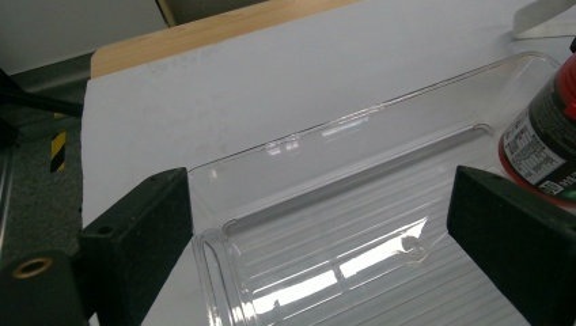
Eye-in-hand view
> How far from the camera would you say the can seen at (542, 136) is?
Approximately 15.5cm
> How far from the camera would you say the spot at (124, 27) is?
Approximately 127.5cm
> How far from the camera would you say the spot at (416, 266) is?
Approximately 20.6cm
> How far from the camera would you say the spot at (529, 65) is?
Approximately 21.4cm
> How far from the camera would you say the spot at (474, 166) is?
Approximately 24.5cm
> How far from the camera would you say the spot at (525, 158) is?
Approximately 16.7cm
